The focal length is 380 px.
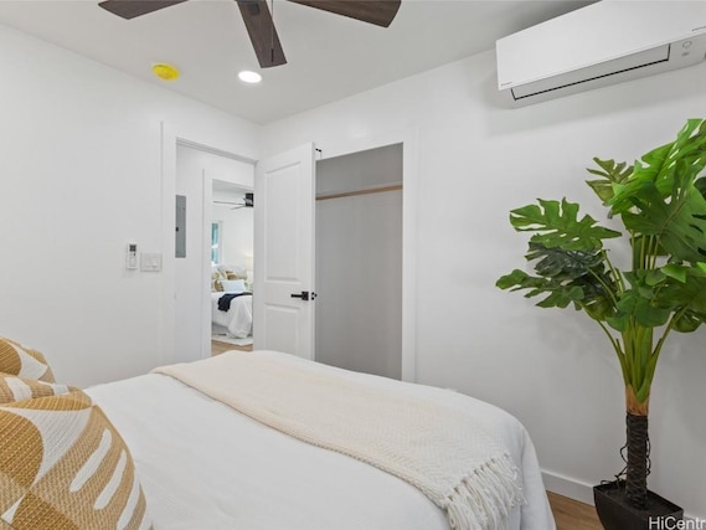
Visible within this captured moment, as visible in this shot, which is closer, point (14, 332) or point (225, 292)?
point (14, 332)

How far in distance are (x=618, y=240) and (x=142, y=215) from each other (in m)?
2.89

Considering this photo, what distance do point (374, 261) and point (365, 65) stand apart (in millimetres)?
1709

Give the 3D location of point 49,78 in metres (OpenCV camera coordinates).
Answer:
(-1.78, -1.09, 2.24)

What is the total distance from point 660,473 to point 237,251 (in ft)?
22.8

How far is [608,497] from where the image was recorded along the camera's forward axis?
5.15 feet

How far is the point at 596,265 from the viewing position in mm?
1641

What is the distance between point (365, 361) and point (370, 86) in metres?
2.42

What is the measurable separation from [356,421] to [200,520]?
544 mm

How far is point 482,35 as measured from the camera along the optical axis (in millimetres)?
2126

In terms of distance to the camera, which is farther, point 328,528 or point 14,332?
point 14,332

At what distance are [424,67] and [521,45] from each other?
722 millimetres

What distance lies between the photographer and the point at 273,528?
2.51 feet

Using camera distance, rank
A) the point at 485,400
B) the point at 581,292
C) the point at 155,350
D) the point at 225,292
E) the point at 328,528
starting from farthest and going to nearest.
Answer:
the point at 225,292 → the point at 155,350 → the point at 485,400 → the point at 581,292 → the point at 328,528

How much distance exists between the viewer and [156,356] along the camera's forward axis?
2725 millimetres

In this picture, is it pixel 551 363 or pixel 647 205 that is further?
pixel 551 363

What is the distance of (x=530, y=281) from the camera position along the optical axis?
1740 millimetres

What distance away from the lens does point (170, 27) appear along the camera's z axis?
6.83ft

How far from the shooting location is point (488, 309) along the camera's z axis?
7.44 feet

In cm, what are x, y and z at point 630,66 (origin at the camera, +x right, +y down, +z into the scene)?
(127, -91, 175)

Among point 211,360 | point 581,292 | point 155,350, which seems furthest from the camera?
point 155,350

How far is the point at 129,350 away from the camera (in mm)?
2583

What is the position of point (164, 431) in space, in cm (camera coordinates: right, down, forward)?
(-59, 52, 119)
